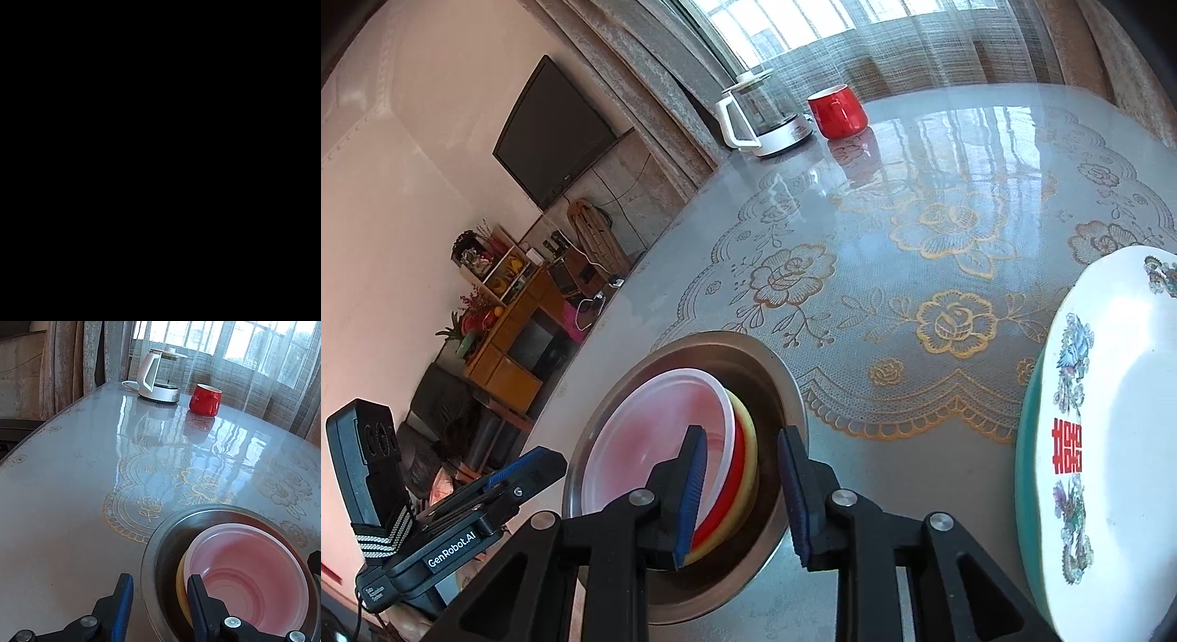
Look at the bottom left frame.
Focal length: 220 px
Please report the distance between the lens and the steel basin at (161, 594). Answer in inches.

That's 5.3in.

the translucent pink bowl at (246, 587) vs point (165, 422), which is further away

That would be point (165, 422).

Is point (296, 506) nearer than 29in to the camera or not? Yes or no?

yes

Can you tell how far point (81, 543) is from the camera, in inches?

It's about 8.1in away.

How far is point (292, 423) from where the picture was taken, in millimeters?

Close to 1047mm.

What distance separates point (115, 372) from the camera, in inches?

38.2in.

